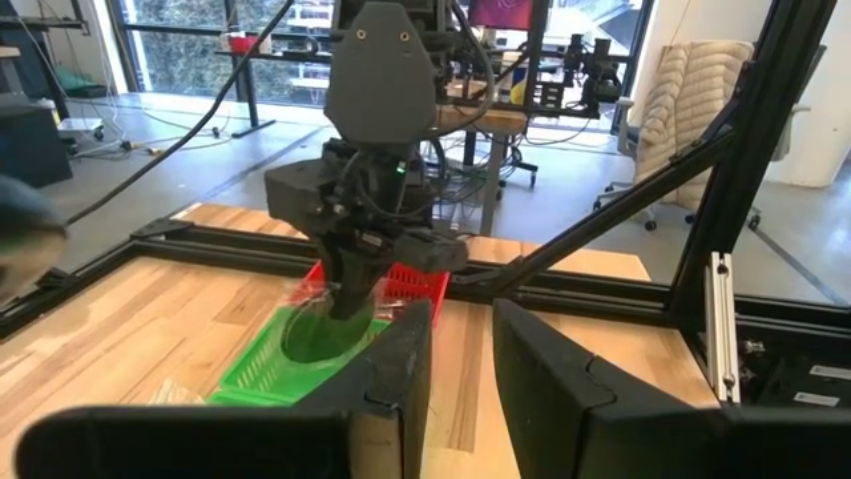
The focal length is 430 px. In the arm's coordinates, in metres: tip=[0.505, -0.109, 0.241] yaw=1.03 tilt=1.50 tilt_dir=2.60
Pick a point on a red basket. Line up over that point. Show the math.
Red basket: at (412, 285)
Where the gripper would land: below the picture
Gap right in the picture ≈ -0.019 m
Gap up in the picture ≈ 0.360 m
Picture right, in the arm's axes = (cos(yaw), sin(yaw)) = (cos(1.03), sin(1.03)) = (0.515, 0.857)
Picture up, in the arm's axes = (-sin(yaw), cos(yaw)) = (-0.857, 0.515)
Move = gap right × picture right + gap up × picture up = -0.019 × (0.515, 0.857) + 0.360 × (-0.857, 0.515) = (-0.318, 0.169) m
New position = tip + move = (0.505, -0.109) + (-0.318, 0.169) = (0.187, 0.060) m
Length of the move = √((-0.318)² + 0.169²) = 0.360 m
Lined up to begin with (within 0.02 m)? 0.360 ≥ 0.02, so no
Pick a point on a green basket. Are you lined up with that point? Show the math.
Green basket: at (263, 379)
Where the gripper would land: below the picture
Gap right in the picture ≈ -0.146 m
Gap up in the picture ≈ 0.208 m
Picture right, in the arm's axes = (cos(yaw), sin(yaw)) = (cos(1.03), sin(1.03)) = (0.515, 0.857)
Picture up, in the arm's axes = (-sin(yaw), cos(yaw)) = (-0.857, 0.515)
Move = gap right × picture right + gap up × picture up = -0.146 × (0.515, 0.857) + 0.208 × (-0.857, 0.515) = (-0.253, -0.018) m
New position = tip + move = (0.505, -0.109) + (-0.253, -0.018) = (0.252, -0.127) m
Length of the move = √((-0.253)² + (-0.018)²) = 0.254 m
Lined up (within 0.02 m)? 0.254 ≥ 0.02, so no
